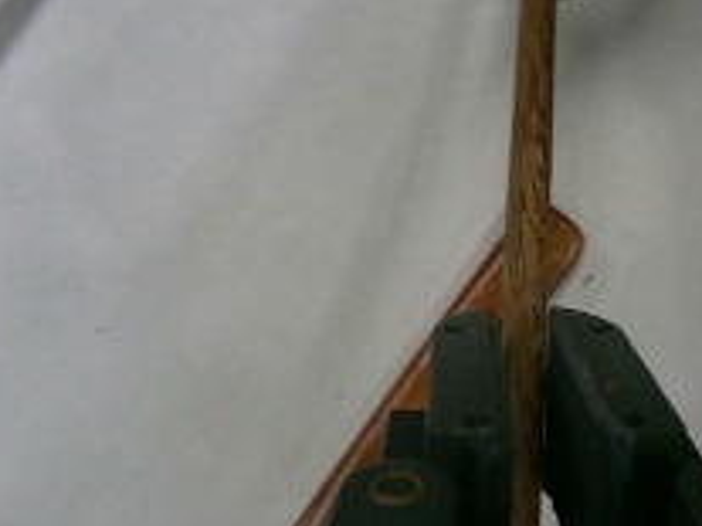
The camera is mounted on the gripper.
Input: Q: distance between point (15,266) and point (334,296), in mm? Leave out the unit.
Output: 66
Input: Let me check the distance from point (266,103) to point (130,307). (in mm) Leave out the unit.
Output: 52
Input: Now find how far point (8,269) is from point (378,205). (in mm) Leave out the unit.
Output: 77
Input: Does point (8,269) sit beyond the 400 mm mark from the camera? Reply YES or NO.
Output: NO
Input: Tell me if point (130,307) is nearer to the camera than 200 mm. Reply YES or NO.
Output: YES
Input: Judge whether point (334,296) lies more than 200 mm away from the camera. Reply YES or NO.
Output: NO
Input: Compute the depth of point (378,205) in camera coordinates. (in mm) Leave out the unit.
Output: 161
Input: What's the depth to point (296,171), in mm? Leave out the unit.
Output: 163
